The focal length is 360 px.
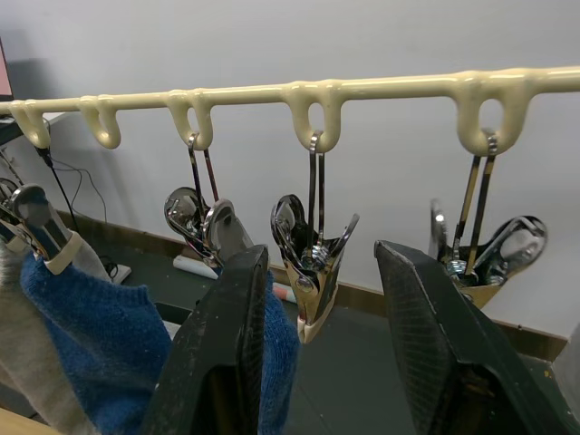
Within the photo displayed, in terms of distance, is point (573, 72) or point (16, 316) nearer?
point (573, 72)

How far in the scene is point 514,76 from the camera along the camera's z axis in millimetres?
109

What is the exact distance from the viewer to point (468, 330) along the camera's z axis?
0.06 m

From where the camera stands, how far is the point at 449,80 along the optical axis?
11.6cm

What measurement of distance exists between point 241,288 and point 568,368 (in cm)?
111.2

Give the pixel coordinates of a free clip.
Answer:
[312, 273]

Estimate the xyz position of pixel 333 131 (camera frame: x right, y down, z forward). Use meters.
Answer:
(0.018, -0.035, 0.148)

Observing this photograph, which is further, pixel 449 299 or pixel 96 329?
pixel 96 329

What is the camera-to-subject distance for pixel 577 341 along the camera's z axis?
0.82 meters

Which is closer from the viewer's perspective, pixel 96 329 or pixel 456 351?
pixel 456 351

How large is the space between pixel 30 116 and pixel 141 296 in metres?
0.11

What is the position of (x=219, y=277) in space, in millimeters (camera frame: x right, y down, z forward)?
(-17, 15, 84)

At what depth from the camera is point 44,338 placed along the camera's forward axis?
0.707 ft

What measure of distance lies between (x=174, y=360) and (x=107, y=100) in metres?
0.15

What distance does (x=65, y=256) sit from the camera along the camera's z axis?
0.16m

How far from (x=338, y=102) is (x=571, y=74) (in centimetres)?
7.3

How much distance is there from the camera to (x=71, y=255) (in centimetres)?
16.4

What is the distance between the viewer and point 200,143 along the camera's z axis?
17.2 centimetres
